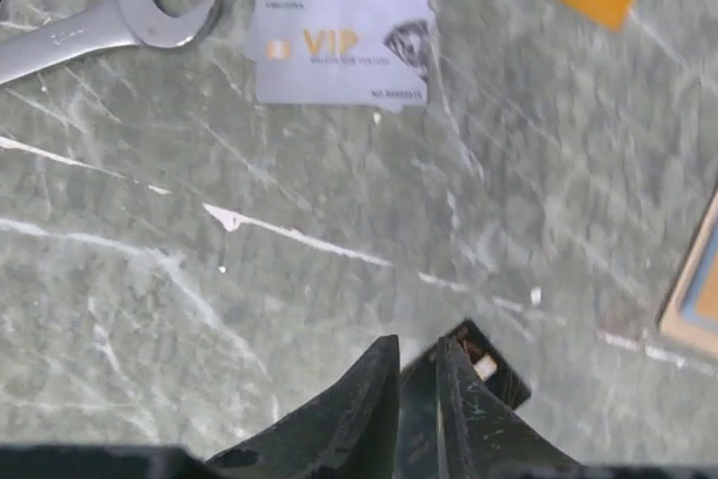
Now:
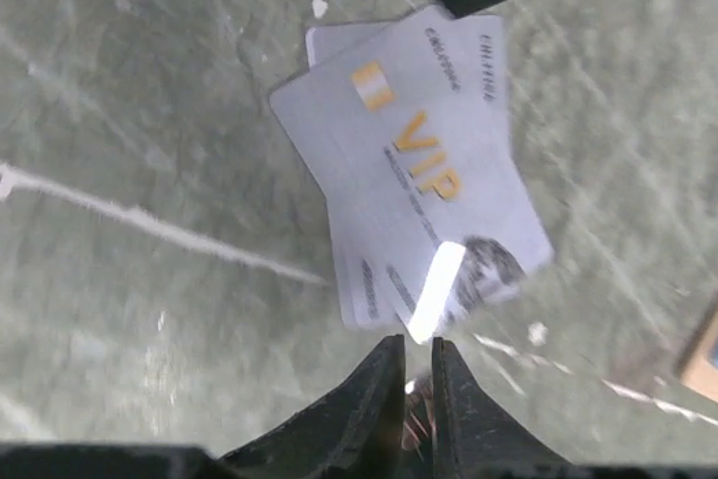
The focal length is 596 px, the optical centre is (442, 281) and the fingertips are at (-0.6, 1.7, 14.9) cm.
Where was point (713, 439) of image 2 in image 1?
[710, 383]
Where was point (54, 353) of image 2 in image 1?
[256, 308]
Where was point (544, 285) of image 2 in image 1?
[534, 262]
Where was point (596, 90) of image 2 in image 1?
[547, 136]
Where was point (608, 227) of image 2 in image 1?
[575, 221]
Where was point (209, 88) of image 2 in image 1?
[326, 165]
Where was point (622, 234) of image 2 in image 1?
[587, 225]
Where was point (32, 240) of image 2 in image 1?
[247, 248]
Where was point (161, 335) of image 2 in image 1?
[307, 297]
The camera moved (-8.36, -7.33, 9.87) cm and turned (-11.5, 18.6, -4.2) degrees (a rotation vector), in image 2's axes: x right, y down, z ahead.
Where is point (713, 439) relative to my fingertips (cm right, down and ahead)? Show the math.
In image 1: (710, 383)
Lens distortion: small
Corrected for the turn = (710, 383) rotated by (11.5, -18.6, 4.2) degrees = (495, 269)
Shift in x = 495 - 713 = -218 px
Pixels from centre = 495 - 442 = 53 px
Depth = (focal length × move right - pixels from centre × move ahead) / shift = (596 × (-8.36) - 53 × 9.87) / (-218) = (-4982.56 - 523.11) / (-218) = -5505.67 / (-218) = 25.3 cm
Right of the camera = (x - centre x) × depth / focal length = (713 - 442) × 25.3 / 596 = 11.5 cm
Down from the camera = (y - centre y) × depth / focal length = (439 - 281) × 25.3 / 596 = 6.7 cm
From the fingertips = (right, down, depth) - fingertips = (11.5, 6.7, 25.3) - (-0.6, 1.7, 14.9) = (12.1, 5.0, 10.4) cm
If I closed now, would that point be between the fingertips? no
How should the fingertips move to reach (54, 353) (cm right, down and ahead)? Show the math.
In image 1: (256, 308)
Lens distortion: small
Corrected for the turn = (256, 308) rotated by (11.5, -18.6, 4.2) degrees = (8, 156)
Shift in y = 156 - 353 = -197 px
Pixels from centre = 156 - 281 = -125 px
Depth = (focal length × move down - pixels from centre × move ahead) / shift = (596 × (-7.33) - (-125) × 9.87) / (-197) = (-4368.68 - (-1233.75)) / (-197) = -3134.93 / (-197) = 15.9 cm
Right of the camera ≈ -10.5 cm
Down from the camera ≈ 1.9 cm
From the fingertips = (right, down, depth) - fingertips = (-10.5, 1.9, 15.9) - (-0.6, 1.7, 14.9) = (-9.9, 0.2, 1.0) cm
If I closed now, would that point be between the fingertips? no
